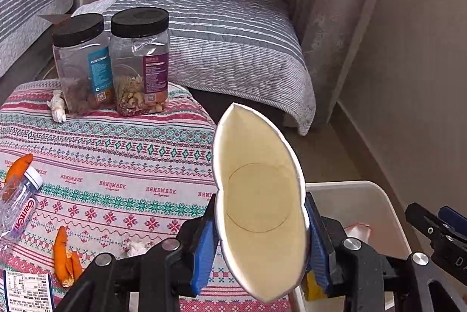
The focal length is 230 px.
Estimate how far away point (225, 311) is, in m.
0.206
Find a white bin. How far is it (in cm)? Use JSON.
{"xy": [380, 195], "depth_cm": 38.8}
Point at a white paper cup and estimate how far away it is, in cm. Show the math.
Position in the image: (263, 203)
Endpoints: (215, 206), (305, 198)
Apparent size = √((305 - 215)² + (206 - 198)²) = 90 px
Actual size ≈ 4.2 cm
Depth = focal length × actual size / apparent size = 230 × 4.2 / 90 = 10.7 cm
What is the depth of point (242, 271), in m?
0.089
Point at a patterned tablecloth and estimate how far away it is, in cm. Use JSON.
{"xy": [115, 180], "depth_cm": 27.3}
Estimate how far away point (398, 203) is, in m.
0.630
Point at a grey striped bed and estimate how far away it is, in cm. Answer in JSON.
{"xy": [221, 36], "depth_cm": 41.4}
